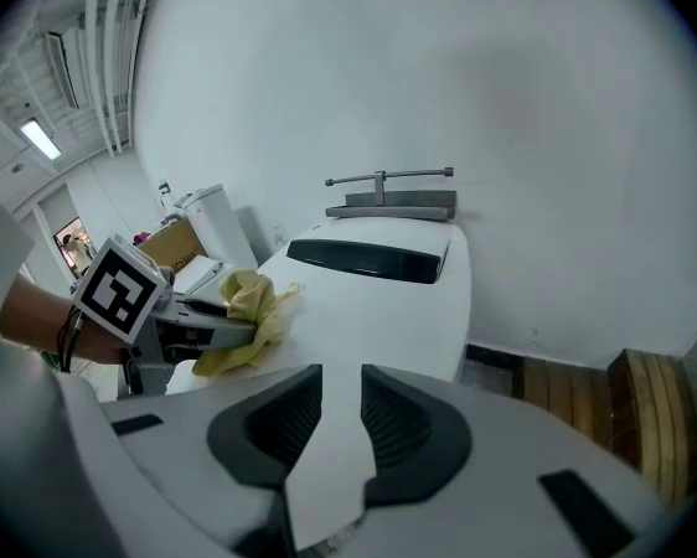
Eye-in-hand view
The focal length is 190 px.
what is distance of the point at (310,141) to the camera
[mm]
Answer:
453
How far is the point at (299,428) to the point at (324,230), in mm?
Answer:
369
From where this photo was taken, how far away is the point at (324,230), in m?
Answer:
0.399
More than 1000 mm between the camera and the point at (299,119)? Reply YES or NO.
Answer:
NO
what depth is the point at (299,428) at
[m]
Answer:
0.080
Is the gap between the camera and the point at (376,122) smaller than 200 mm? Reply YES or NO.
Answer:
NO
